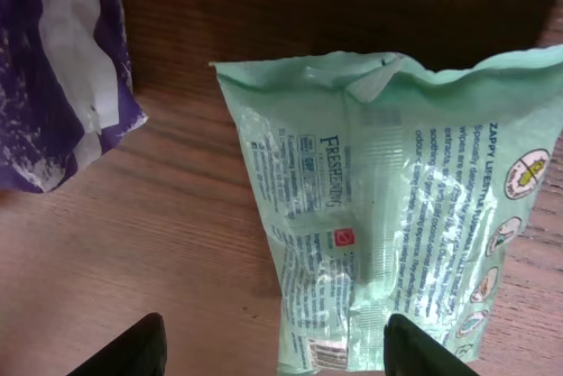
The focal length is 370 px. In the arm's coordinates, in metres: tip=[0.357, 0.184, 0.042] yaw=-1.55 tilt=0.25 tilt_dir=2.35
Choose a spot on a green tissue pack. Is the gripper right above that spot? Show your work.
Green tissue pack: at (399, 150)
Spot straight below the gripper: (283, 274)
Error right in the image ≈ 0.027 m
Error up in the image ≈ 0.042 m
Image right, in the arm's axes = (cos(yaw), sin(yaw)) = (cos(-1.55), sin(-1.55)) = (0.021, -1.000)
Image up, in the arm's axes = (-sin(yaw), cos(yaw)) = (1.000, 0.021)
Move = error right × image right + error up × image up = 0.027 × (0.021, -1.000) + 0.042 × (1.000, 0.021) = (0.043, -0.026) m
New position = tip + move = (0.357, 0.184) + (0.043, -0.026) = (0.400, 0.158) m
Length of the move = √(0.043² + (-0.026)²) = 0.050 m
Lined up (within 0.02 m)? 0.050 ≥ 0.02, so no
